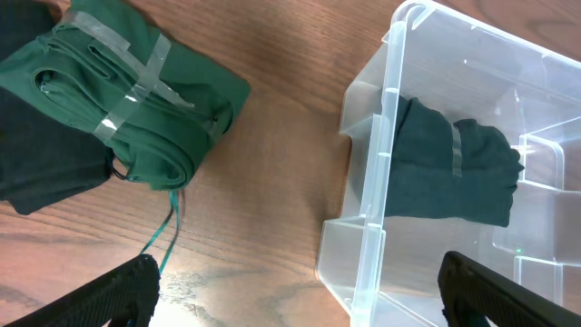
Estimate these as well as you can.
If we want the gripper closer to the green garment at (65, 73), do we nudge it right or left? Format: JSON
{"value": "left"}
Along the gripper's pointing axis, does a displacement of 0.1 metres bring the fingertips beyond the plane level with the black garment at (55, 158)? Format: JSON
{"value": false}
Should the gripper move right or left so that it ends up closer to the black garment at (55, 158)? Format: JSON
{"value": "left"}
Measured from the green garment at (65, 73), is the black garment at (55, 158) up or down in the camera frame? Format: JSON
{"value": "down"}
